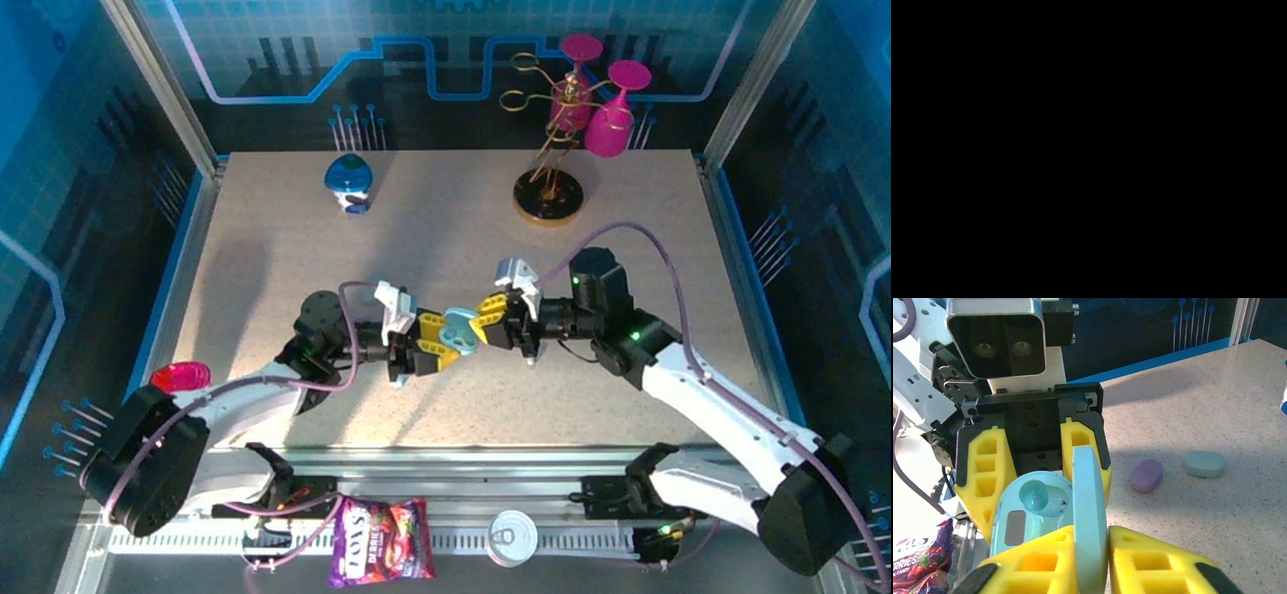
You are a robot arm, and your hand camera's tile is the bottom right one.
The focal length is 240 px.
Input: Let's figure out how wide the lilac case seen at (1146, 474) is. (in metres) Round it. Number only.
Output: 0.04
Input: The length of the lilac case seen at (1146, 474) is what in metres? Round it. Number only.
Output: 0.06
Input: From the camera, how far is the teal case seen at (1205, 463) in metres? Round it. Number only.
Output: 0.38
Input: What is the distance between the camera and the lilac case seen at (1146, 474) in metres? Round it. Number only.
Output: 0.38
